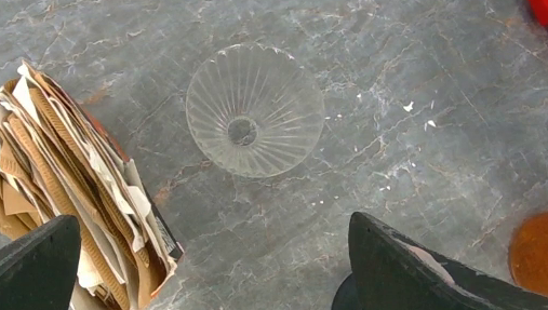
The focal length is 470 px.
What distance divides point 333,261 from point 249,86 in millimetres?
161

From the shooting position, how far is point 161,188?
0.38 m

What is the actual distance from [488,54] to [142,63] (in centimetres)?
31.7

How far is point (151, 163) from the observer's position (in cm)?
37.9

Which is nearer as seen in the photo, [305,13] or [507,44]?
[305,13]

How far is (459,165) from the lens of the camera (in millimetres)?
435

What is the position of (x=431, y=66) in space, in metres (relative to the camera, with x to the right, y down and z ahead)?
(0.141, -0.080, 0.446)

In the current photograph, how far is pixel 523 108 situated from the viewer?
0.46m

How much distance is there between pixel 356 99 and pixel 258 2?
123 mm

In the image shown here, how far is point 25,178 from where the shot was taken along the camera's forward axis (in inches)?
8.38

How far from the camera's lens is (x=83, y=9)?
38.9cm

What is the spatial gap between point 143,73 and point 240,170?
11.7cm

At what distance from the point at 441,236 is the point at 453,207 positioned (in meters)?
0.03

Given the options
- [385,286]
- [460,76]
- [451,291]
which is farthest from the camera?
[460,76]

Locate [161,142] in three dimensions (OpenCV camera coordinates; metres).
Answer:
(-0.095, -0.011, 0.384)

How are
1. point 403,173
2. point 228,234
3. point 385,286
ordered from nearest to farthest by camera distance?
point 385,286
point 228,234
point 403,173

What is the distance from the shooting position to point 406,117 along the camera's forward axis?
43.3 cm

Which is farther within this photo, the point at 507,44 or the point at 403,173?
the point at 507,44

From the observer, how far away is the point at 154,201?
37.6cm

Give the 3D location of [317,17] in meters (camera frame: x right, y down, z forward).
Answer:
(0.037, -0.123, 0.431)

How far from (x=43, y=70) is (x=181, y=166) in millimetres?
141

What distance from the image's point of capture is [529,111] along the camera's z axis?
18.05 inches

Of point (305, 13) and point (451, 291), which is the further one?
point (305, 13)
